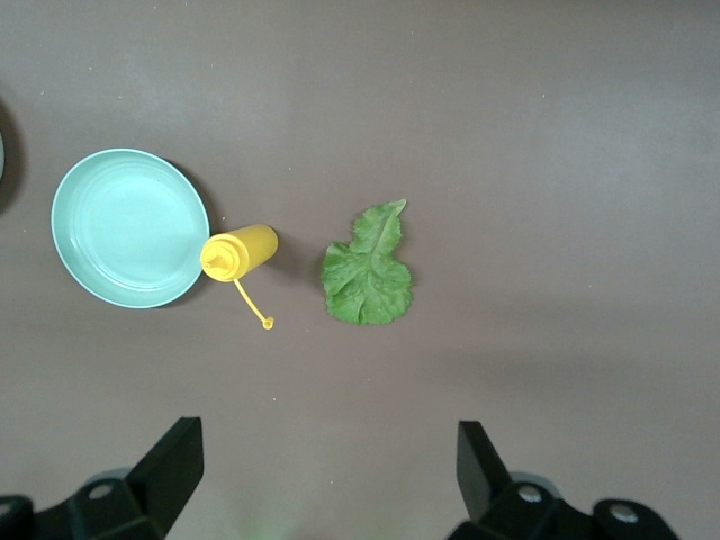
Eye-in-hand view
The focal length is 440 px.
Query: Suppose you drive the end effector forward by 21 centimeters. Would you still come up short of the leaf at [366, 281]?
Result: Yes
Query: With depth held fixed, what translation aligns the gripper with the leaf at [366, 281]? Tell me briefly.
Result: Approximately 2 centimeters to the right and 0 centimeters up.
